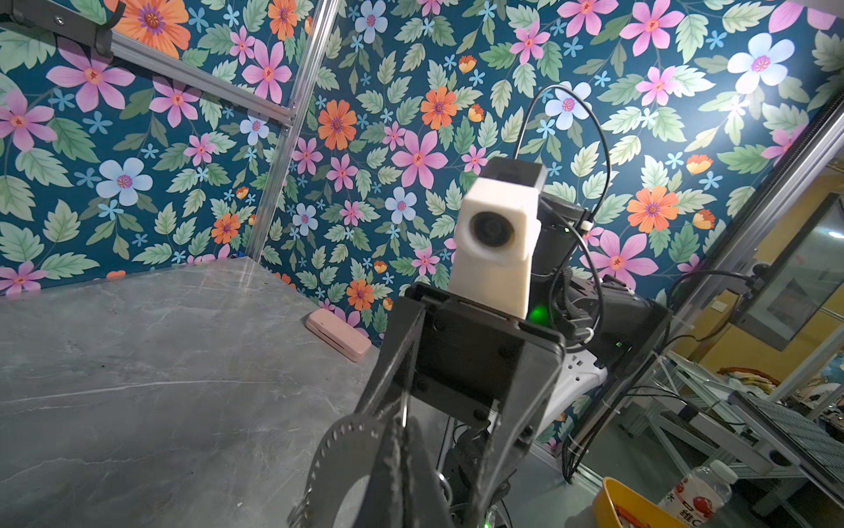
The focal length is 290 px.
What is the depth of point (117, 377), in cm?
43.1
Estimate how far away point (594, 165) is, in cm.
62.6
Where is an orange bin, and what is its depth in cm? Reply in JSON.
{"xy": [643, 510], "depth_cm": 63.1}
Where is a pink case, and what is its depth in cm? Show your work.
Location: (323, 323)
Edges: (310, 314), (365, 353)
Apparent size = √((365 − 310)² + (353 − 314)²) = 67 px
Actual size ≈ 16.2 cm
Distance = focal length × actual size / apparent size = 290 × 16.2 / 67 = 70.1 cm
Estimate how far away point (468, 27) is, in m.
0.66
